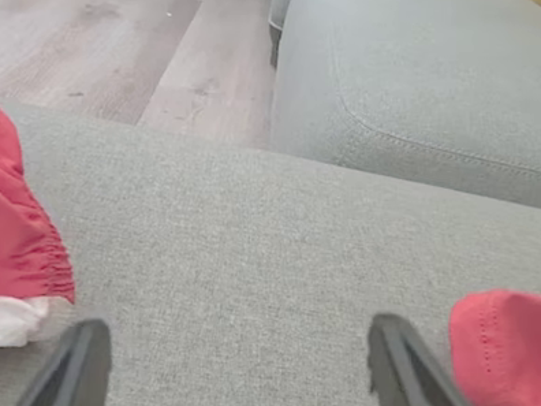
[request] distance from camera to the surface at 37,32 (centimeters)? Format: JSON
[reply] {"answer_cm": 175.6}
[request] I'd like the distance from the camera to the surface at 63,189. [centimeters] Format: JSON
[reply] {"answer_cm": 35.6}
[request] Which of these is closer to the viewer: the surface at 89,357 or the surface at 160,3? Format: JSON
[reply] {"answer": "surface at 89,357"}
